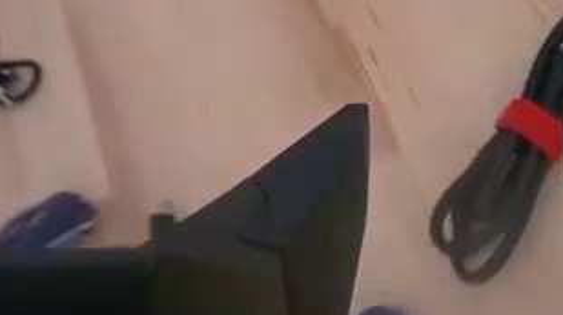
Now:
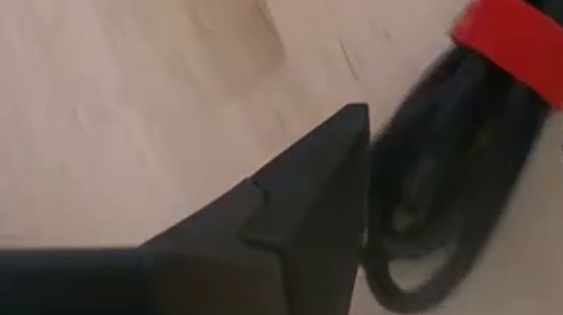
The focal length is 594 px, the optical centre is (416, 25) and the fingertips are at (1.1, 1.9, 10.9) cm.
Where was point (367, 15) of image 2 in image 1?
[446, 119]
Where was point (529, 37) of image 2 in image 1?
[538, 121]
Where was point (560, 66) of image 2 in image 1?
[555, 137]
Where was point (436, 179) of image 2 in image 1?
[491, 201]
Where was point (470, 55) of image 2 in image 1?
[507, 132]
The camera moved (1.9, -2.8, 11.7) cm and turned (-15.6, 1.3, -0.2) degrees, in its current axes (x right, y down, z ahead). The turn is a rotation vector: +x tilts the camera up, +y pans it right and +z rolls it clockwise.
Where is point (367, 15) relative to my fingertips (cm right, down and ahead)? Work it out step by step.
In image 1: (446, 119)
Lens distortion: small
Without the rotation = (446, 119) rotated by (15.6, -1.3, 0.2) degrees = (432, -44)
Parallax in x = 432 - 367 = 65 px
Pixels from centre = 432 - 416 = 16 px
Depth = (focal length × move right - pixels from centre × move ahead) / parallax = (594 × 1.9 - 16 × 11.7) / 65 = (1128.6 - 187.2) / 65 = 941.4 / 65 = 14.5 cm
Right of the camera = (x - centre x) × depth / focal length = (367 - 416) × 14.5 / 594 = -1.2 cm
Down from the camera = (y - centre y) × depth / focal length = (15 - 25) × 14.5 / 594 = -0.2 cm
Offset = (right, down, depth) - fingertips = (-1.2, -0.2, 14.5) - (1.1, 1.9, 10.9) = (-2.3, -2.1, 3.6) cm
Between the fingers? no
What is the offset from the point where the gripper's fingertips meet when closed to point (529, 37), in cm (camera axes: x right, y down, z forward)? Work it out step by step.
In image 1: (538, 121)
Lens distortion: small
Without the rotation = (538, 121) rotated by (15.6, -1.3, 0.2) degrees = (523, -42)
Parallax in y = -42 - 37 = -79 px
Pixels from centre = -42 - 25 = -67 px
Depth = (focal length × move down - pixels from centre × move ahead) / parallax = (594 × (-2.8) - (-67) × 11.7) / (-79) = (-1663.2 - (-783.9)) / (-79) = -879.3 / (-79) = 11.1 cm
Right of the camera = (x - centre x) × depth / focal length = (529 - 416) × 11.1 / 594 = 2.1 cm
Down from the camera = (y - centre y) × depth / focal length = (37 - 25) × 11.1 / 594 = 0.2 cm
Offset = (right, down, depth) - fingertips = (2.1, 0.2, 11.1) - (1.1, 1.9, 10.9) = (1.0, -1.7, 0.2) cm
Between the fingers? maybe
